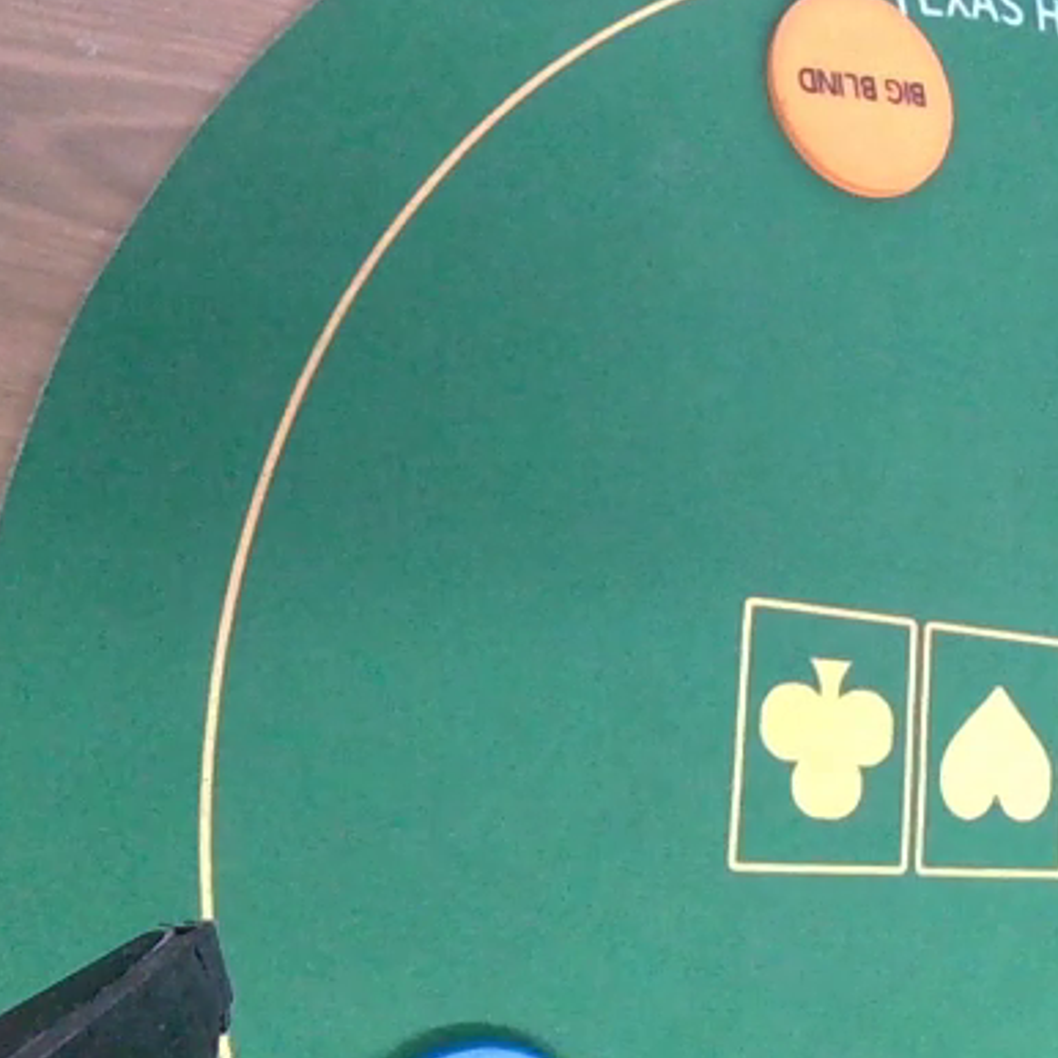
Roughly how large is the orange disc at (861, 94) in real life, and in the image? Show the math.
True size ≈ 4.8 cm
Edges: (799, 2), (920, 182)
Size in pixels = √((920 − 799)² + (182 − 2)²) = 217 px
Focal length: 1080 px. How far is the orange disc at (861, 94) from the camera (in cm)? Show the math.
Depth = focal length × true size / size in pixels = 1080 × 4.8 / 217 = 23.9 cm
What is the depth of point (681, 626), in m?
0.22
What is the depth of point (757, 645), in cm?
22.3
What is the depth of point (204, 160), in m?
0.19
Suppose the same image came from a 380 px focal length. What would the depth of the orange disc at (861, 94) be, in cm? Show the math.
Depth = focal length × true size / size in pixels = 380 × 4.8 / 217 = 8.4 cm
